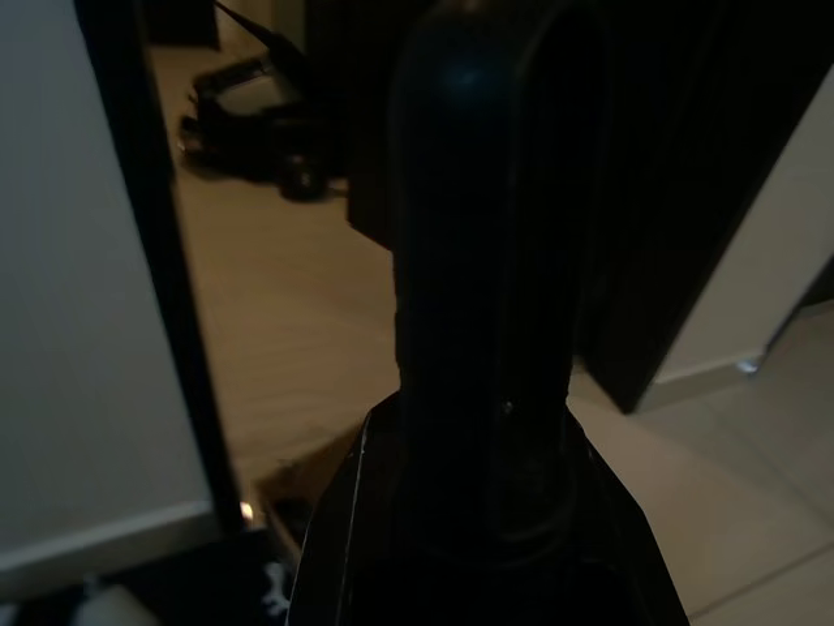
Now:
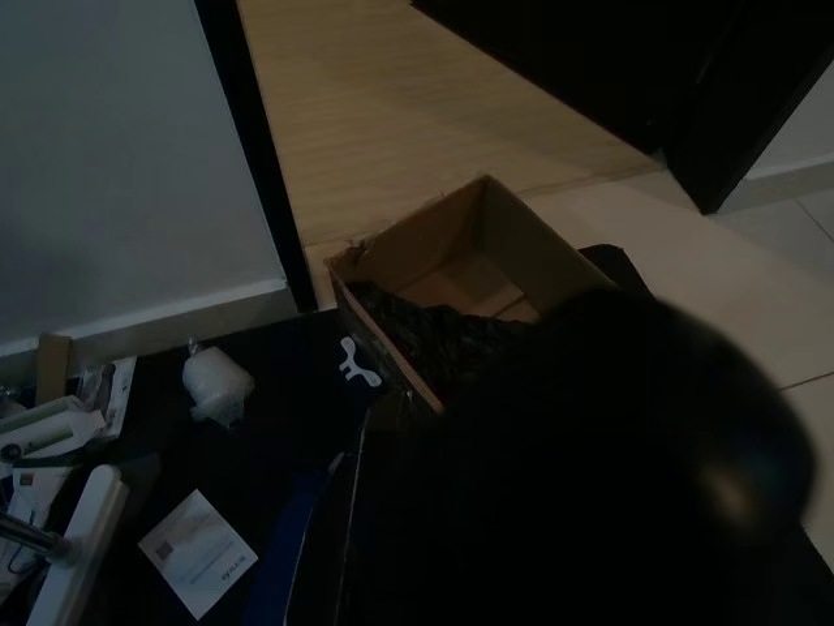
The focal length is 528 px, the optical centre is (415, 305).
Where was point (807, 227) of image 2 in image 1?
[717, 424]
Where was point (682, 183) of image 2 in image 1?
[601, 384]
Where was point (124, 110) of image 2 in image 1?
[58, 346]
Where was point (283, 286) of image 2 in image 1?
[206, 507]
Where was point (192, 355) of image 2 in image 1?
[89, 598]
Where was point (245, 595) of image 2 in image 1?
out of view
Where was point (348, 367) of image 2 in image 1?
[274, 599]
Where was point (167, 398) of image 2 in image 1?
out of view
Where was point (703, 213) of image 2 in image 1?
[623, 412]
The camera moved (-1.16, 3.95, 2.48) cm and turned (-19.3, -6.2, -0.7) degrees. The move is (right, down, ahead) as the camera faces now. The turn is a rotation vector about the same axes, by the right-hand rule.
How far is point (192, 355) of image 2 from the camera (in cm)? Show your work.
In image 1: (89, 598)
Lens distortion: small
Corrected for the turn = (89, 598) rotated by (19.3, 6.2, 0.7) degrees = (191, 383)
Disparity in y = 383 − 355 = 28 px
Pixels from centre = 383 − 305 = 78 px
Depth = (focal length × move down − pixels from centre × move ahead) ÷ disparity = (528 × 3.95 − 78 × 2.48) ÷ 28 = (2085.6 − 193.44) ÷ 28 = 1892.16 ÷ 28 = 67.6 cm
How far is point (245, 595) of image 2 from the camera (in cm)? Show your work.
In image 1: out of view, so can't triangulate
Estimated depth ≈ 56.0 cm
